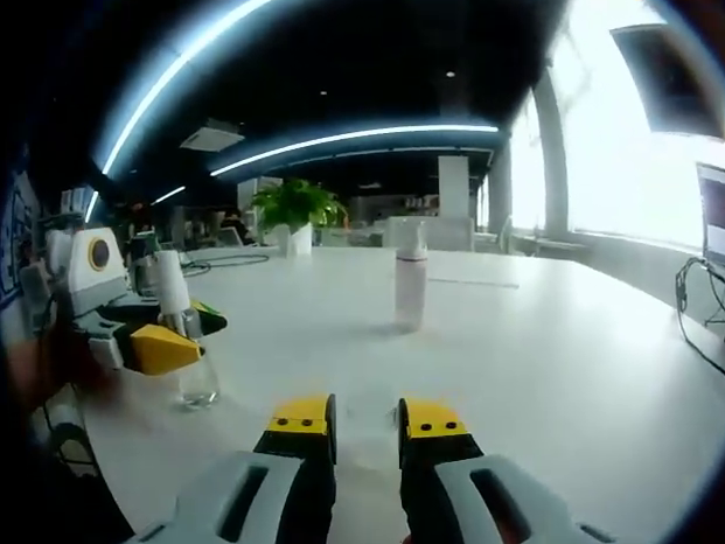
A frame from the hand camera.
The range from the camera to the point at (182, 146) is 115 inches.
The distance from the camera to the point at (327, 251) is 43 inches.
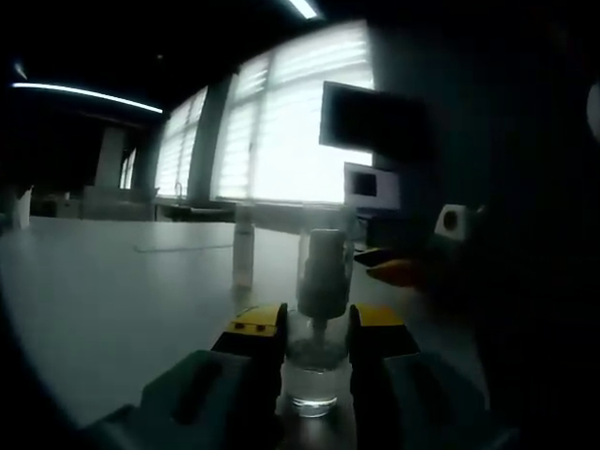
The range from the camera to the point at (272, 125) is 67 inches.
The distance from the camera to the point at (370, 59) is 45 inches.
